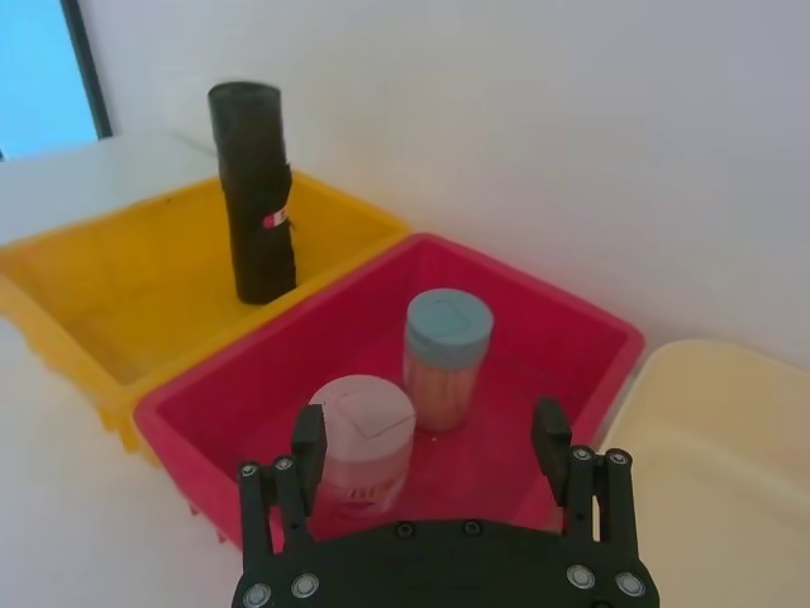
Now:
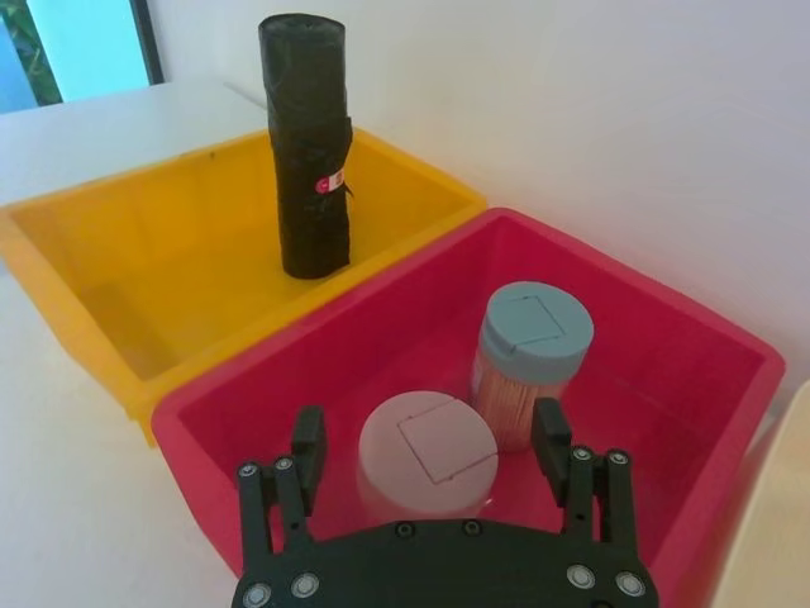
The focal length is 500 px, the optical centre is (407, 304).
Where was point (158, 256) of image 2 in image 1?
[123, 291]
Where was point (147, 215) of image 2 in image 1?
[112, 256]
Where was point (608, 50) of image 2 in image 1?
[493, 102]
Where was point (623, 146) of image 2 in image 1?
[514, 176]
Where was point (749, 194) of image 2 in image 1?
[609, 209]
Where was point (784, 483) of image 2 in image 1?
[654, 433]
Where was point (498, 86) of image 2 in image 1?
[412, 132]
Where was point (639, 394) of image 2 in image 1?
[543, 376]
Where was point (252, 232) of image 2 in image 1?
[207, 266]
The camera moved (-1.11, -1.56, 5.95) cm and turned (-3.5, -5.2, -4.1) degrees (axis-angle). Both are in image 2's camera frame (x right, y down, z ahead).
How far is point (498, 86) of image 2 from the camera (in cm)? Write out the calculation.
Match in image 1: (412, 132)
Lens distortion: small
With the camera's turn undone = (412, 132) rotated by (3.5, 5.2, 4.1) degrees = (472, 98)
Parallax in x = 472 − 498 = -26 px
Pixels from centre = 472 − 407 = 65 px
Depth = (focal length × move right − pixels from centre × move ahead) / parallax = (500 × (-1.11) − 65 × 5.95) / (-26) = (-555 − 386.75) / (-26) = -941.75 / (-26) = 36.2 cm
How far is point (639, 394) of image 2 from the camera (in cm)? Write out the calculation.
Match in image 1: (543, 376)
Lens distortion: small
With the camera's turn undone = (543, 376) rotated by (3.5, 5.2, 4.1) degrees = (587, 358)
Parallax in x = 587 − 639 = -52 px
Pixels from centre = 587 − 407 = 180 px
Depth = (focal length × move right − pixels from centre × move ahead) / parallax = (500 × (-1.11) − 180 × 5.95) / (-52) = (-555 − 1071) / (-52) = -1626 / (-52) = 31.3 cm
